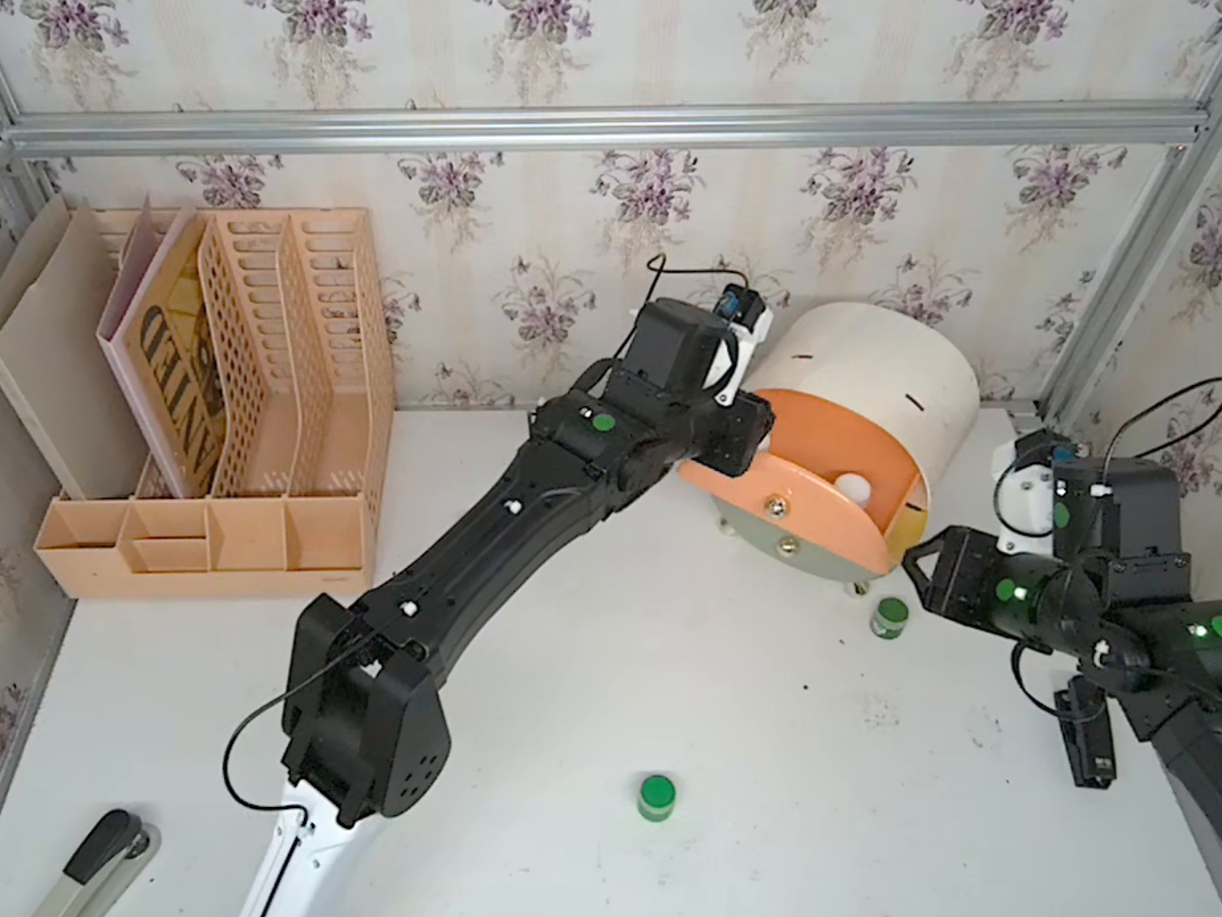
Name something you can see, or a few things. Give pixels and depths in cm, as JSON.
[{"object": "green paint can", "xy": [658, 791], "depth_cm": 88.1}, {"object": "beige desk file organizer", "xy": [264, 386], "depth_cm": 121.7}, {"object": "green paint can near cabinet", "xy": [886, 623], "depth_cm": 100.2}]
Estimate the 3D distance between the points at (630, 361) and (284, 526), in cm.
48.0
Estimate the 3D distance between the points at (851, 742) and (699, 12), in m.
0.716
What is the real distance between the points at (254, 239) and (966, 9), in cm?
76.8
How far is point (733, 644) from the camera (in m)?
1.056
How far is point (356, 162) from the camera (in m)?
1.035
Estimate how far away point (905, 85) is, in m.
0.967
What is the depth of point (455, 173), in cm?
104.0
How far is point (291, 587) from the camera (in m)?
1.029
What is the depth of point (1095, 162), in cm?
102.9
